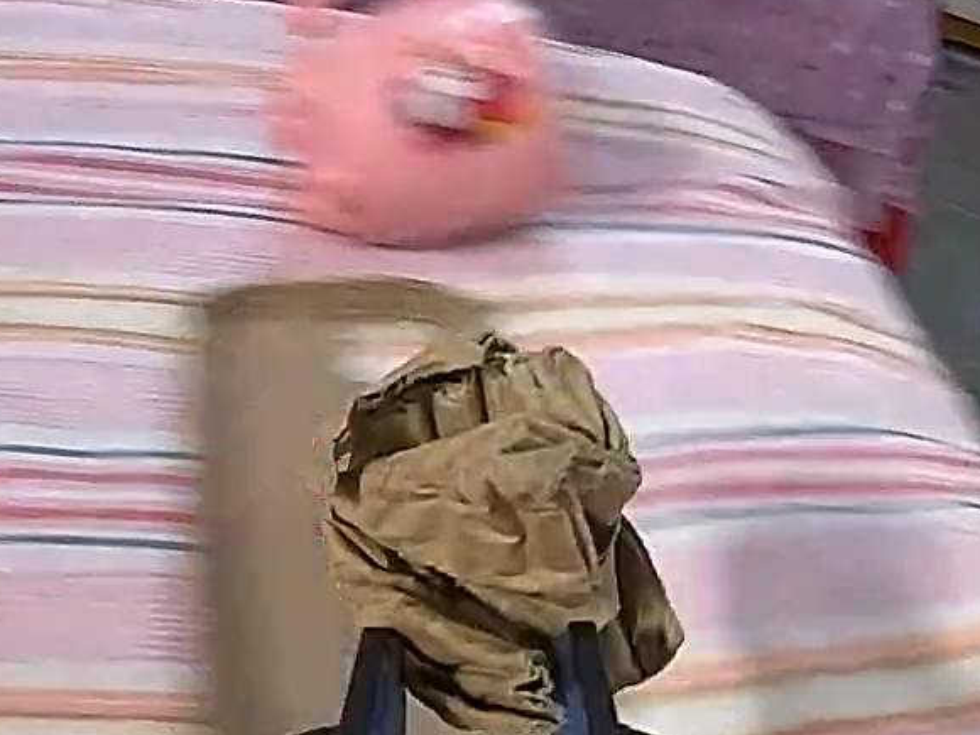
What horizontal direction, left or right, takes the brown phone case at pixel (274,497) to the crumpled brown paper ball in this picture? right
Is the crumpled brown paper ball supposed to come closer to the camera or go farther from the camera to get to the pink mug? farther
In this photo, would you say the crumpled brown paper ball is down or up from the pink mug? down
If the gripper picked up the crumpled brown paper ball, would it bring it closer to the camera or farther from the camera to place it at the brown phone case at pixel (274,497)? farther
The brown phone case at pixel (274,497) is the goal: which vertical direction on screen gets the pink mug there? down
Based on the photo, is the crumpled brown paper ball narrow enough to grip with fingers that open to 5 cm? Reply YES or NO. YES
